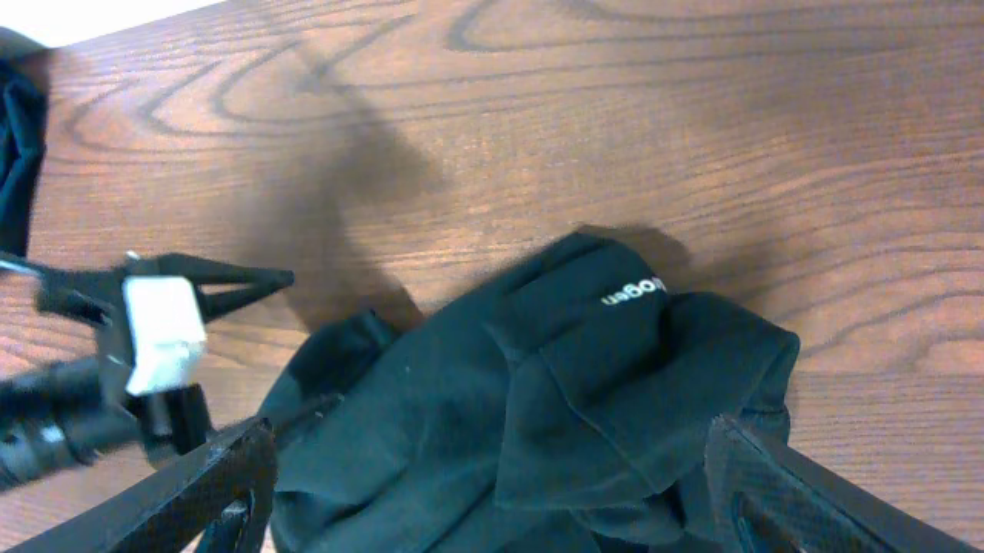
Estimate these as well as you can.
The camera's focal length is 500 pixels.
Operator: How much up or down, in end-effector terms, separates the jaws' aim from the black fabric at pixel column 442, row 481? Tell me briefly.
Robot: 16.8 cm down in the wrist view.
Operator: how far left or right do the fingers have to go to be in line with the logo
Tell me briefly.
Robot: 8.2 cm right to line up with the logo.
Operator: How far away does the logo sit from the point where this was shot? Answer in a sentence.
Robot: It's about 28.3 cm away.
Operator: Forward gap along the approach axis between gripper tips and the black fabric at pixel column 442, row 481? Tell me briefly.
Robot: Around 15.0 cm to go.
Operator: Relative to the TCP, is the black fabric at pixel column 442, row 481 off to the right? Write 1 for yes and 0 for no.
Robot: 0
